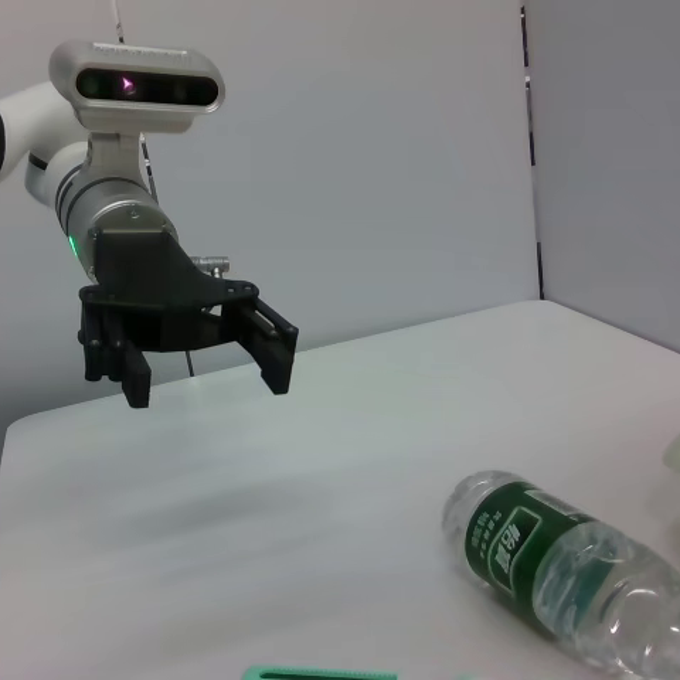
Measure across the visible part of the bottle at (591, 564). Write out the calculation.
Real span ≈ 5.8 cm
Edges: (548, 630), (615, 529)
Span in pixels = sqrt((615 - 548)^2 + (630 - 529)^2) = 121 px
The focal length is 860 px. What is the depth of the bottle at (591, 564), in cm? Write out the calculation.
Distance from the camera = focal length * real span / span in pixels = 860 * 5.8 / 121 = 41.2 cm
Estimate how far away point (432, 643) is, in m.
0.448
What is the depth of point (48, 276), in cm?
86.0
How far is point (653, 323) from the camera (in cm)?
78.8
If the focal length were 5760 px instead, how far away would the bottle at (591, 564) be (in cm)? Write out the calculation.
Distance from the camera = focal length * real span / span in pixels = 5760 * 5.8 / 121 = 276.1 cm
